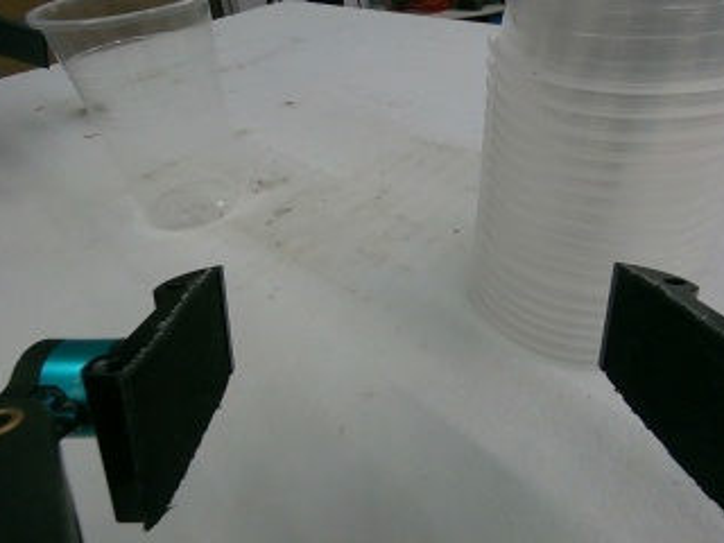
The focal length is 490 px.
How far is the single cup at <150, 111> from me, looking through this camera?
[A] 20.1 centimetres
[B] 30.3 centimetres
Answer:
[A]
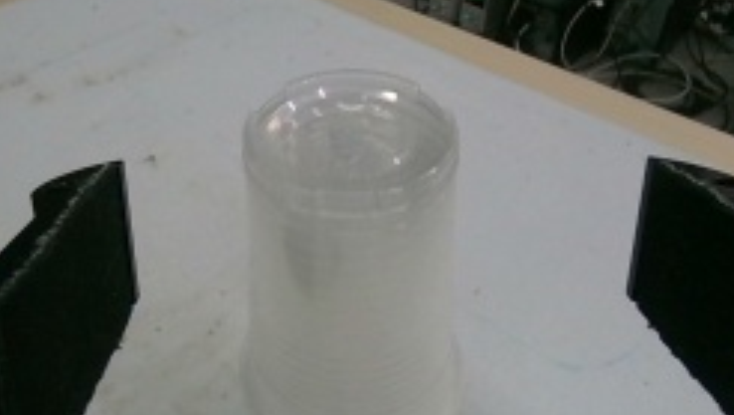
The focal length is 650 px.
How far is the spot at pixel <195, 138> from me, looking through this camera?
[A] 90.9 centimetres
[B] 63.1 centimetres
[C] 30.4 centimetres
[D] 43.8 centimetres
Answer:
[D]
